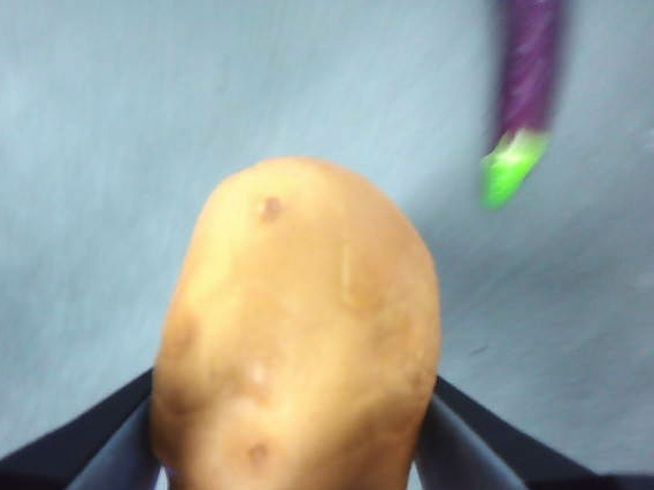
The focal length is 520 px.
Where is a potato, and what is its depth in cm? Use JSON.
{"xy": [294, 372], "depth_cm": 8.0}
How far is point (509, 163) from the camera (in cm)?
27.6
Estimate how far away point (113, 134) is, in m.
0.287
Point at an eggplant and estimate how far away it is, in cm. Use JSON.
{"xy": [535, 21], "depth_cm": 27.2}
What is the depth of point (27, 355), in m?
0.279
